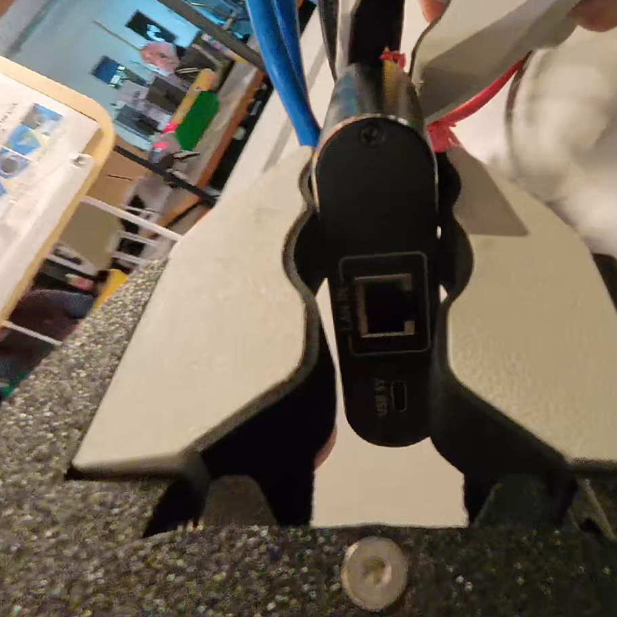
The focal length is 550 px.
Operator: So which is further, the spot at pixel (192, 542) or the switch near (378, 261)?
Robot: The switch near (378, 261).
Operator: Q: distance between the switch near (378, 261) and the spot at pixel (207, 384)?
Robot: 0.042 m.
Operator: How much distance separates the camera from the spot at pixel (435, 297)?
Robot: 0.108 m.
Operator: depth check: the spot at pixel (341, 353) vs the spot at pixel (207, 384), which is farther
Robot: The spot at pixel (341, 353).
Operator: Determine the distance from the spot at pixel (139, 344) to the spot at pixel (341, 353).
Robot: 0.046 m.
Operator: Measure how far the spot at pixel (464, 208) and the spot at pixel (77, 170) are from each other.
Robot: 0.568 m.
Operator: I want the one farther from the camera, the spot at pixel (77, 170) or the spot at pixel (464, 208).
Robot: The spot at pixel (77, 170).
